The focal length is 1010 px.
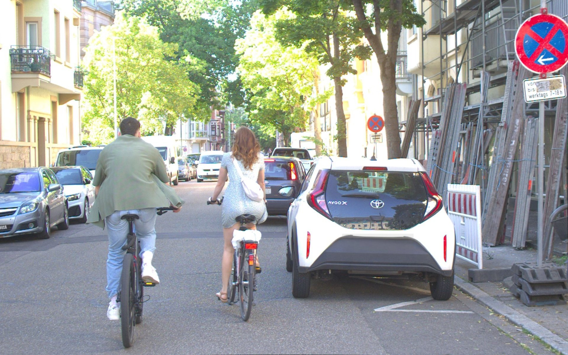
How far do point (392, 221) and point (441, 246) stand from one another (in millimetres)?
561

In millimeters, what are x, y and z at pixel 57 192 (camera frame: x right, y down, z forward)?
(-4566, 373, 20634)

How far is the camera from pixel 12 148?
114 ft

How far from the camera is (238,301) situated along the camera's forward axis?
1033cm

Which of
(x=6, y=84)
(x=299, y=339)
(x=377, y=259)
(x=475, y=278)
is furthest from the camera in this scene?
(x=6, y=84)

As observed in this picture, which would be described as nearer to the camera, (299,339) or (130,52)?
(299,339)

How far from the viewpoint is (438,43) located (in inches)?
1294

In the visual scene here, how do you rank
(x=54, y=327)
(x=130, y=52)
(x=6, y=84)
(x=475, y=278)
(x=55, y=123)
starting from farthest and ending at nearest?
(x=130, y=52) > (x=55, y=123) > (x=6, y=84) > (x=475, y=278) > (x=54, y=327)

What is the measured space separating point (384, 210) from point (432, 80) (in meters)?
28.0

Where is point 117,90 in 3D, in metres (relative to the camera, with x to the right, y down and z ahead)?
(-10.92, -5.49, 67.26)

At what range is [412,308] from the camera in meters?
10.5

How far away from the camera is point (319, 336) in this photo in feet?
29.1

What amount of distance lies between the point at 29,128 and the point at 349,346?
31.7 m

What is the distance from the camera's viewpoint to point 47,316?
10.2m

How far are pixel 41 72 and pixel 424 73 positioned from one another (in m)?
13.6

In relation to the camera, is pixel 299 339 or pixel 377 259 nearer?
pixel 299 339

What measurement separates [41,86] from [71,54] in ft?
15.0

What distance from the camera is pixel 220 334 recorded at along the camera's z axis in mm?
8992

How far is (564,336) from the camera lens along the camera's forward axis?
8726mm

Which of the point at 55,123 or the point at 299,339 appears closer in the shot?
the point at 299,339

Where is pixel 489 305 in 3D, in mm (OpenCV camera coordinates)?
(2169, 1370, 10602)

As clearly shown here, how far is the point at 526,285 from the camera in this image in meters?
10.3

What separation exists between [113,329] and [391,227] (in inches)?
134
